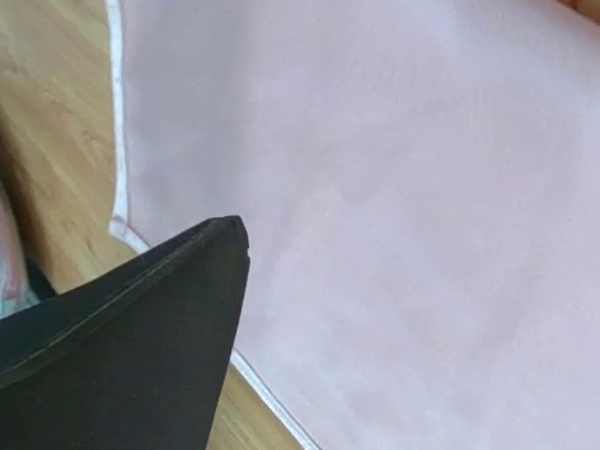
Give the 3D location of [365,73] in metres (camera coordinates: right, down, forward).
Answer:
(0.020, -0.046, 0.250)

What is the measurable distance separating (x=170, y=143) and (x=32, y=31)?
15.8cm

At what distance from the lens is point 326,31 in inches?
10.25

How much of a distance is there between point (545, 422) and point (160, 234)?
0.809 ft

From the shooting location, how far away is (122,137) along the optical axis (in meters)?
0.426

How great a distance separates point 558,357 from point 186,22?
0.201 meters

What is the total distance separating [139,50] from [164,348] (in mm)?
280

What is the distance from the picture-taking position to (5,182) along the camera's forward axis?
64.3 cm

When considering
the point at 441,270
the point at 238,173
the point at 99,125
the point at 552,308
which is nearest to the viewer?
the point at 552,308

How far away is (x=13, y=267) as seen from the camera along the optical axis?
605mm

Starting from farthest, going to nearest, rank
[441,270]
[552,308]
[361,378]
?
[361,378] > [441,270] > [552,308]

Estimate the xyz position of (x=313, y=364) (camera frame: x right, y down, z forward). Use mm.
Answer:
(7, 55, 343)

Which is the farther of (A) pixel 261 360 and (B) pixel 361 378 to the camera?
(A) pixel 261 360

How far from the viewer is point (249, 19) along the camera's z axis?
0.295m

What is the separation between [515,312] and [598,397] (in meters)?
0.033

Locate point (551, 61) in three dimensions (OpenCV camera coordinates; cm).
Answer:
(5.9, -3.9, 18.6)

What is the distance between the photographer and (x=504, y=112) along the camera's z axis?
0.678 ft

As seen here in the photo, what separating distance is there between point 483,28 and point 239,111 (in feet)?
0.461

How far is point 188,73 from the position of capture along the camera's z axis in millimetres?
348

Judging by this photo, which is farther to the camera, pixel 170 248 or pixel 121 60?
pixel 121 60

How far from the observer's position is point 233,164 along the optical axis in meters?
0.343

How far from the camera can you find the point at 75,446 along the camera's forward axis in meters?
0.099

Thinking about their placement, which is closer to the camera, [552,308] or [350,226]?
[552,308]
